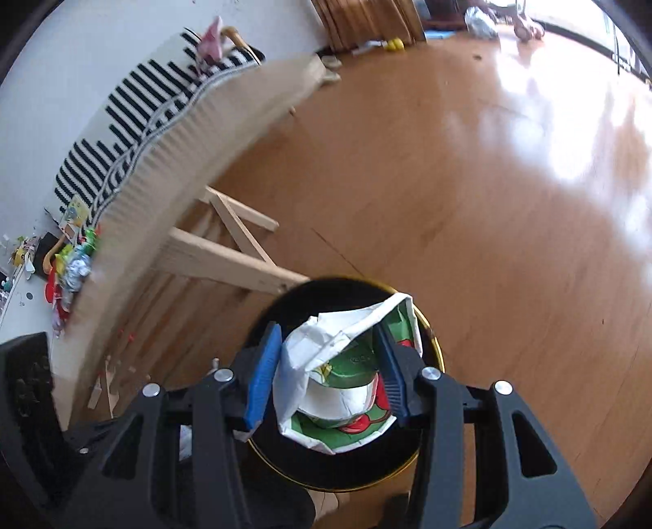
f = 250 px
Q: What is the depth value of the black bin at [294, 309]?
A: The distance from the camera to the black bin at [294, 309] comes out to 308 mm.
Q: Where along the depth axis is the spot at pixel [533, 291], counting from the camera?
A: The spot at pixel [533, 291] sits 379 mm from the camera.
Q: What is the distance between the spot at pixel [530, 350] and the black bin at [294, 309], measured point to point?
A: Taking depth into account, the spot at pixel [530, 350] and the black bin at [294, 309] are 437 mm apart.
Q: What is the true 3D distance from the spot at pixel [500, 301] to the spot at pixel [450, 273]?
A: The distance separating the spot at pixel [500, 301] and the spot at pixel [450, 273] is roughly 126 mm.
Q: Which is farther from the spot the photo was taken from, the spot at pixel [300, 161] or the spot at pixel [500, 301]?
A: In this photo, of the spot at pixel [300, 161] and the spot at pixel [500, 301], the more distant one is the spot at pixel [300, 161].
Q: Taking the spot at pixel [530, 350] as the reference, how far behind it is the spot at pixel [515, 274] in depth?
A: The spot at pixel [515, 274] sits deeper in the scene than the spot at pixel [530, 350], by 78 mm.
